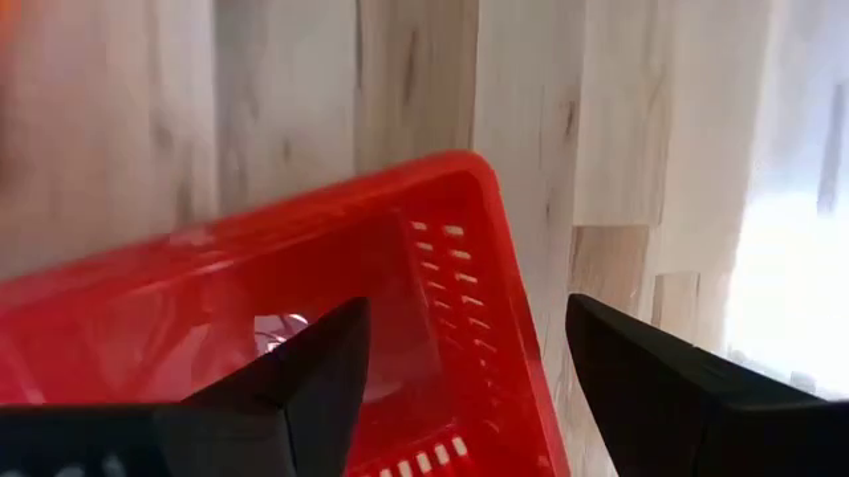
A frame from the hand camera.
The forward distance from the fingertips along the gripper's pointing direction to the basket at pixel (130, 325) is 25 millimetres.
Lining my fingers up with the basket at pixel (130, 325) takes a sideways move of 109 millimetres to the left.
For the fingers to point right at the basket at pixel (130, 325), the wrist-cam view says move down.
